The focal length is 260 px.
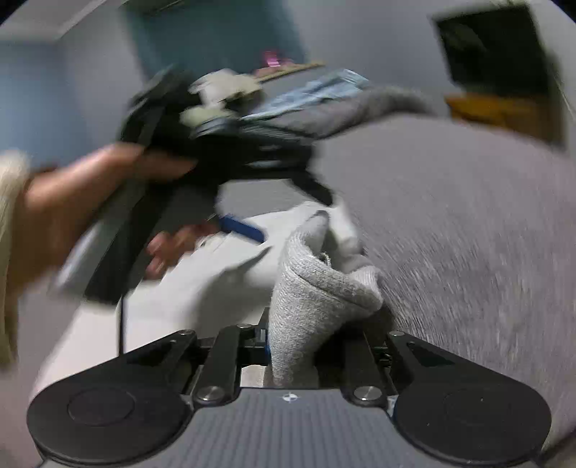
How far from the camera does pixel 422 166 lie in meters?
0.387

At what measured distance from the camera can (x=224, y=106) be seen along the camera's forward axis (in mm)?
2208

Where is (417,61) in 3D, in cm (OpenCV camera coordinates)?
(111.7, -166.7, 173.4)

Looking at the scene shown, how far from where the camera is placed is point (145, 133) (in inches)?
6.22

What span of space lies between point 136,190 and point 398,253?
0.233 metres

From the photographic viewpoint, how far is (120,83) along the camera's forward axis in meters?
2.046

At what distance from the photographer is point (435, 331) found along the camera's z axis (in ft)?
0.603

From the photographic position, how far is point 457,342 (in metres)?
0.170

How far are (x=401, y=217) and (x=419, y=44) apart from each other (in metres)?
2.366

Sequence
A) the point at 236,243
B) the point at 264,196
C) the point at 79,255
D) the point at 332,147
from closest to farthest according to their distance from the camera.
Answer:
1. the point at 79,255
2. the point at 236,243
3. the point at 264,196
4. the point at 332,147

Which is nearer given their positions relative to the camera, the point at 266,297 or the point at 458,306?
the point at 458,306

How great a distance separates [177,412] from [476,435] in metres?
0.064

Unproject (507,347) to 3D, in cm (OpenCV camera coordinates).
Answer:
(16.1, 6.8, 14.4)

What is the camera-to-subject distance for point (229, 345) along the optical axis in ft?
0.279

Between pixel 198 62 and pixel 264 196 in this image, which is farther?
pixel 198 62

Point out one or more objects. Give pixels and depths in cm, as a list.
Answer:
- shirt [313,298]: 8.7 cm

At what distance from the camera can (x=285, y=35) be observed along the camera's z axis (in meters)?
2.189

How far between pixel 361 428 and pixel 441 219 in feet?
0.917
